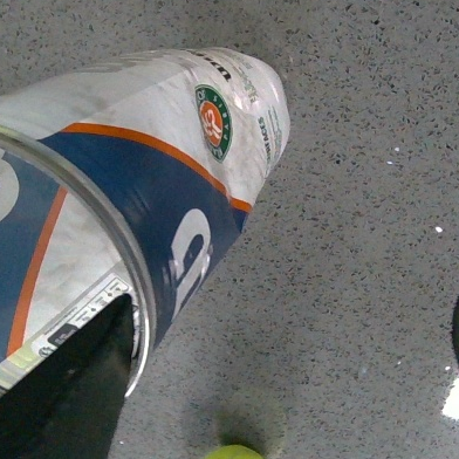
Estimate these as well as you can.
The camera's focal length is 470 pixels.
Input: In the wrist camera image, what side-to-side and up-down translation aligns the tool tip with the can at x=105, y=207 in cm? Roughly is fine.
Output: 4 cm left and 2 cm up
